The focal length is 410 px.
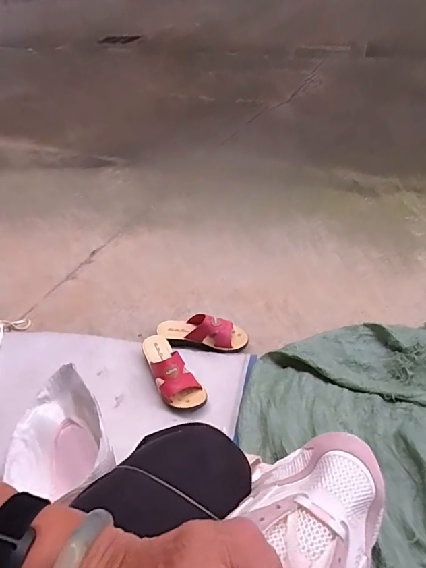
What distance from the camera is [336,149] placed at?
1.881 meters

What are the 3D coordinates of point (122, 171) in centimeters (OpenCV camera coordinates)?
(-42.7, -53.2, 194.0)

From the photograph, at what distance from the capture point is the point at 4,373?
1064 millimetres

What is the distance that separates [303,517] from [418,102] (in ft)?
7.086

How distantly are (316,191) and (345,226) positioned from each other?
0.716ft

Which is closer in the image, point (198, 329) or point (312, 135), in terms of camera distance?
point (198, 329)

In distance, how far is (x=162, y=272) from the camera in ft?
4.348

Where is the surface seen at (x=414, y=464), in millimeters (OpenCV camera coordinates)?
(378, 339, 774)

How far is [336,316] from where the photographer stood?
1084 mm

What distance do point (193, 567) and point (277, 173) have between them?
5.387 ft

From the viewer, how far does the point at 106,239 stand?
4.829 ft

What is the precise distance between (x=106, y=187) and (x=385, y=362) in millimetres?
1424

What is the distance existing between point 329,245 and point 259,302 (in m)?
0.361

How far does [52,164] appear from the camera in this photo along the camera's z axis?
2097mm

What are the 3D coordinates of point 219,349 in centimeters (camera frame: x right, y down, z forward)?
(1.6, 16.2, 102.8)

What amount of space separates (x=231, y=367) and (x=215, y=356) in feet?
0.185

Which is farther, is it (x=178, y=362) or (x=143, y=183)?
(x=143, y=183)

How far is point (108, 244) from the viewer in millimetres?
1455

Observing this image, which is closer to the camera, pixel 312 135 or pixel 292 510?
pixel 292 510

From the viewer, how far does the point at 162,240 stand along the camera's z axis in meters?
1.439

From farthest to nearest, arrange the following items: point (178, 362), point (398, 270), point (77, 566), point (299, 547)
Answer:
point (398, 270) > point (178, 362) > point (299, 547) > point (77, 566)

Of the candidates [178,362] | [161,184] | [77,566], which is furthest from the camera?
[161,184]

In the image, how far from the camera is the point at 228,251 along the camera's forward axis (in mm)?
1314
